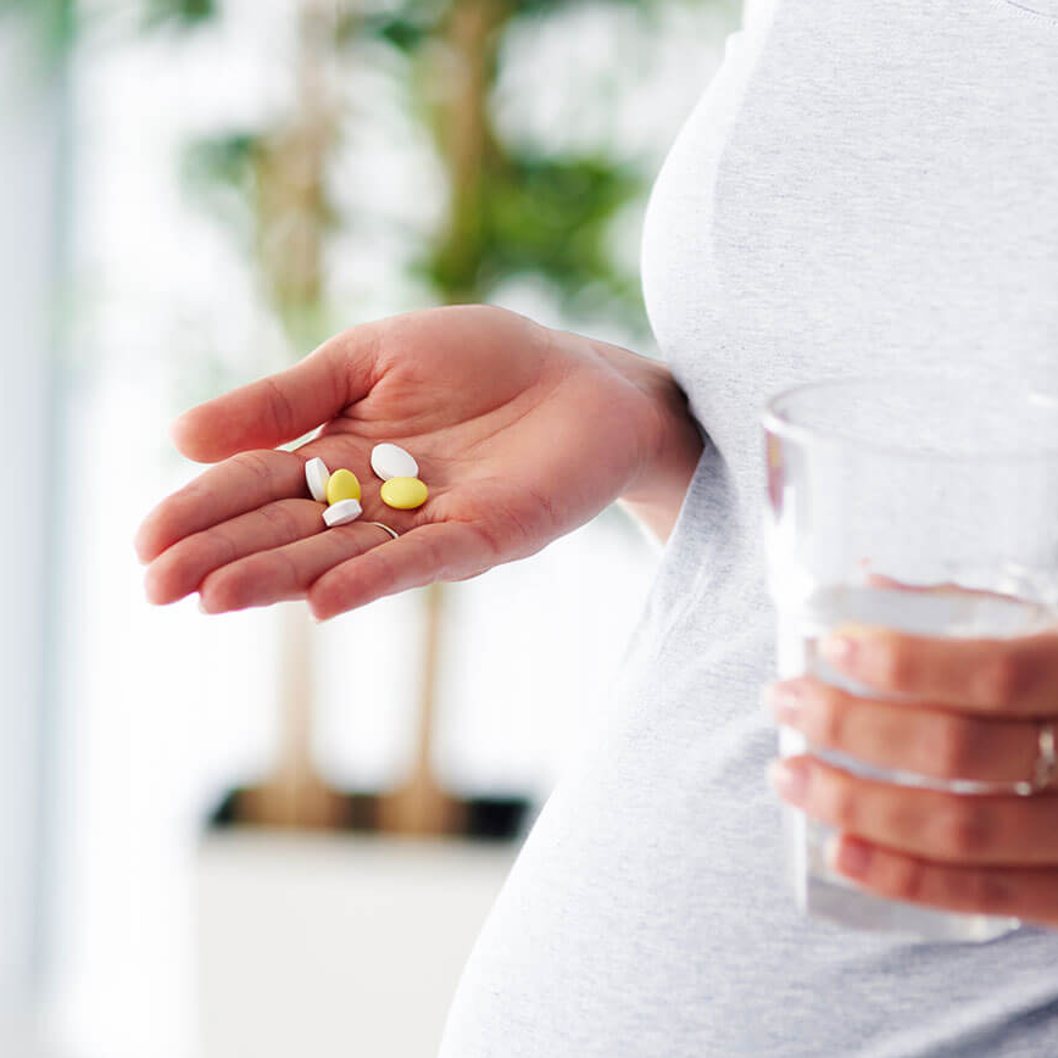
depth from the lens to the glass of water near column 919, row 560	27.4 in.
